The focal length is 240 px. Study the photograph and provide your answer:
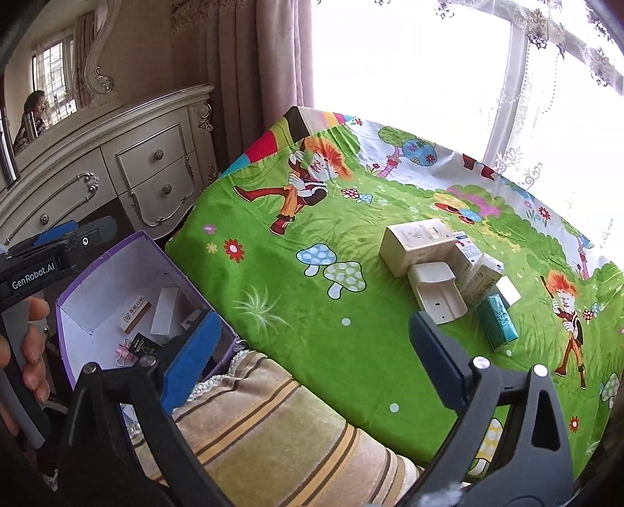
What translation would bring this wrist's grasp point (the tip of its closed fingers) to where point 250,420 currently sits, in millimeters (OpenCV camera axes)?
(-49, 93, 5)

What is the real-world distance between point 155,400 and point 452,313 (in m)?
0.31

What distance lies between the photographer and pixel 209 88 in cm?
53.3

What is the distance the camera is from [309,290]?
0.29 metres

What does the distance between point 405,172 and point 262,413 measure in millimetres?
565

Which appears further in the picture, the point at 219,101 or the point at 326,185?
the point at 219,101

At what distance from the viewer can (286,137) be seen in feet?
1.43

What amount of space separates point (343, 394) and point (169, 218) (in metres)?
0.68

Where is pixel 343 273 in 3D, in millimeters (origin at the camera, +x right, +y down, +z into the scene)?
(36, 41, 313)

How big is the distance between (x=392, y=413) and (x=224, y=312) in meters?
0.21

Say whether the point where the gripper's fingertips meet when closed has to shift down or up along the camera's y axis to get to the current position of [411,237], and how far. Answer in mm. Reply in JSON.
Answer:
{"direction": "up", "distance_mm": 42}

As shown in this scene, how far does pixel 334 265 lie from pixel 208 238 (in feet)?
0.58

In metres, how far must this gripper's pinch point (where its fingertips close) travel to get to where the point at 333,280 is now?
0.17

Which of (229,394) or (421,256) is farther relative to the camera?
(421,256)

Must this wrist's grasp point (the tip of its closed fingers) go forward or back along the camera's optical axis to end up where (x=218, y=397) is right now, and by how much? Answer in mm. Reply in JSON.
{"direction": "forward", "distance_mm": 22}

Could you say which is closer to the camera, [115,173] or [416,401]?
[416,401]

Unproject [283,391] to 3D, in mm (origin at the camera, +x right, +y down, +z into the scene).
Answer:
(-27, 125, 171)

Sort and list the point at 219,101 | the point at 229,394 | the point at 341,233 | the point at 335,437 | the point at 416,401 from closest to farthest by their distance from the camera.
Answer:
the point at 335,437 → the point at 229,394 → the point at 416,401 → the point at 341,233 → the point at 219,101

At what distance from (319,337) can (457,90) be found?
68.7 centimetres

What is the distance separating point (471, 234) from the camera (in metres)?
0.39

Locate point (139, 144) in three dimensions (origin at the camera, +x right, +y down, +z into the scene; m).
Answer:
(-0.449, -0.249, 0.450)

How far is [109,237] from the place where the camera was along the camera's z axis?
0.13 meters

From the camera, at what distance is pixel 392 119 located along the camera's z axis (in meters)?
0.64

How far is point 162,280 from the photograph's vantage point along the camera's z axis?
409 mm

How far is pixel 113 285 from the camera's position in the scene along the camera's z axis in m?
0.33

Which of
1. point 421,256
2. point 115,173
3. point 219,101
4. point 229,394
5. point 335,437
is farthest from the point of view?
point 219,101

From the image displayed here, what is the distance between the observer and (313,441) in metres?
0.13
